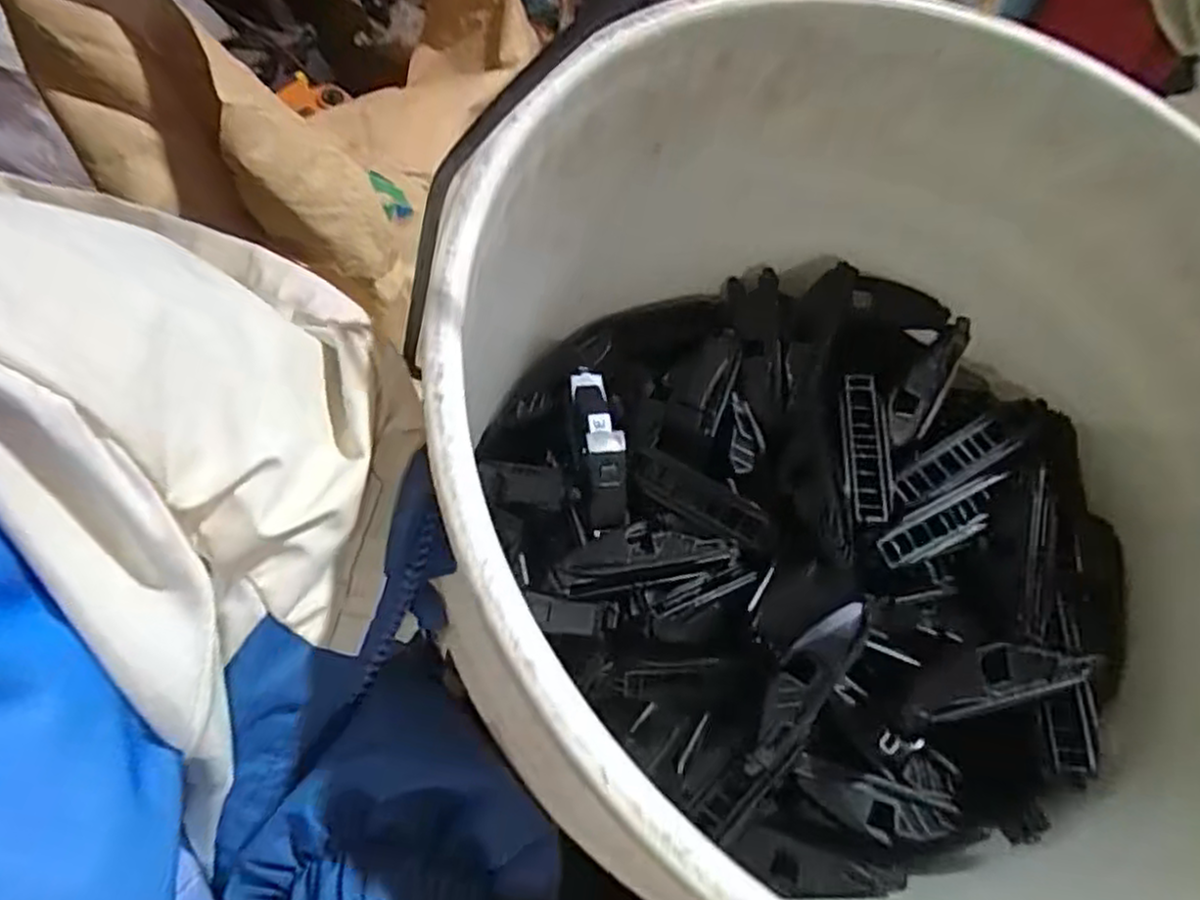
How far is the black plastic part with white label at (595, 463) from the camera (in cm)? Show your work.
Opposite edges: (589, 370), (609, 529)
Real span ≈ 7.1 cm
Span in pixels = √((609 - 589)² + (529 - 370)²) = 160 px
Focal length ≈ 740 px
Distance = focal length × real span / span in pixels = 740 × 7.1 / 160 = 32.8 cm
